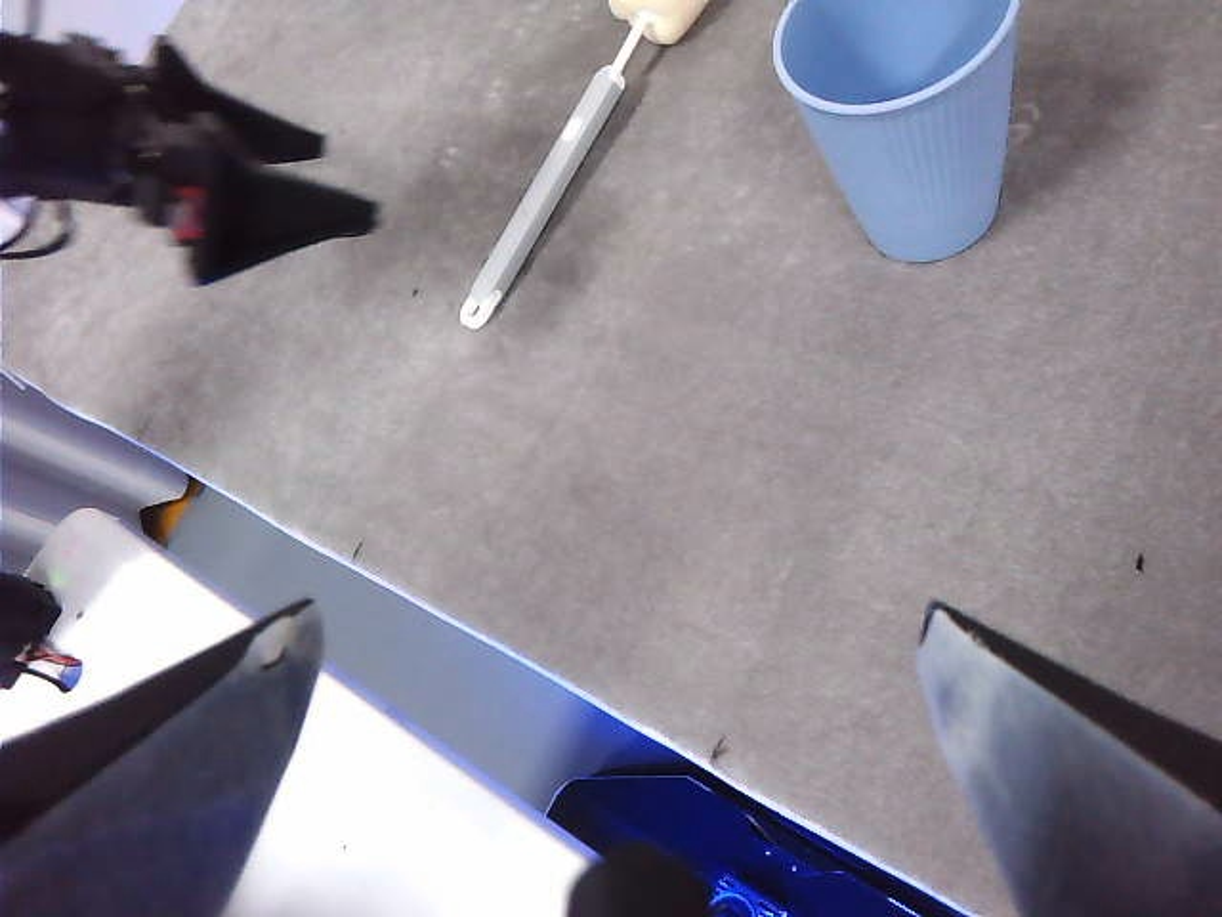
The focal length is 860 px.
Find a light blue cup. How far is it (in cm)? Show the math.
Position in the image: (902, 151)
Endpoints: (810, 130), (1007, 130)
Span in the image = 1007 - 810 = 197 px
Actual span: about 7.0 cm
Depth = focal length * actual span / span in the image = 860 * 7.0 / 197 = 30.6 cm
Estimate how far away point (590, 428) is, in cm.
41.2
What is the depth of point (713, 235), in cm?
42.7
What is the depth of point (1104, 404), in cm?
31.7
